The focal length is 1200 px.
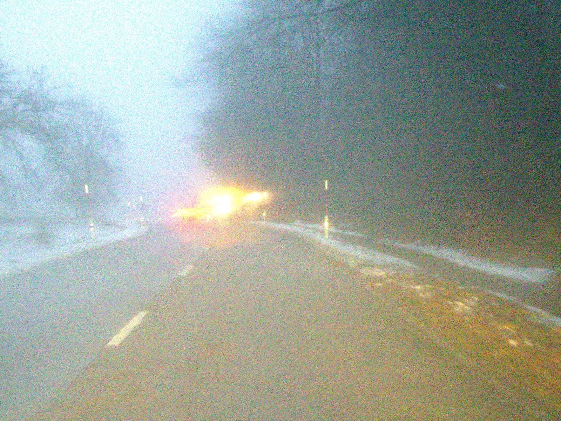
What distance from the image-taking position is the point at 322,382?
10458 millimetres

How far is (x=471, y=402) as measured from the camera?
9.35m

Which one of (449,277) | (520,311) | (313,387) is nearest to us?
(313,387)

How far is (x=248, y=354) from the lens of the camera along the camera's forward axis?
12.2 metres

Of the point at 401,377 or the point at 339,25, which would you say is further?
the point at 339,25

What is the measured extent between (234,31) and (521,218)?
1152cm

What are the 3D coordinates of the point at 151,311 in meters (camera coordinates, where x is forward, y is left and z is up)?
(16.26, 1.75, -1.36)

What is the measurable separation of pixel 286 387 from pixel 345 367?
4.51 ft

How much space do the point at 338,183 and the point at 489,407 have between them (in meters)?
37.0

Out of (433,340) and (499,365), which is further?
(433,340)

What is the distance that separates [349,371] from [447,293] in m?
7.94

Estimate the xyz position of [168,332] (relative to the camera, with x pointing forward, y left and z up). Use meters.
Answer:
(13.94, 1.30, -1.41)

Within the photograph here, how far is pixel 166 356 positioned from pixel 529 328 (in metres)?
4.34

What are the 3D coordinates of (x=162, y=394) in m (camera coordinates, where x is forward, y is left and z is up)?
(9.58, 0.94, -1.46)

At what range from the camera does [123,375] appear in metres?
10.7

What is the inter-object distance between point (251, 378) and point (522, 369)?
2584mm

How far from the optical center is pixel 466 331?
1429 cm

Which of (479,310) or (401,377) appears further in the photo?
(479,310)

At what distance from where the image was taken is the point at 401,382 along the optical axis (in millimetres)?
10500

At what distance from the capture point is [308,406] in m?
9.17

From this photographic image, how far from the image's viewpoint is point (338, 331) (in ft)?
46.8

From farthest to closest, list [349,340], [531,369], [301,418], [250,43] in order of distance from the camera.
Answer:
[250,43], [349,340], [531,369], [301,418]

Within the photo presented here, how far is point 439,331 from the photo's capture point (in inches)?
570
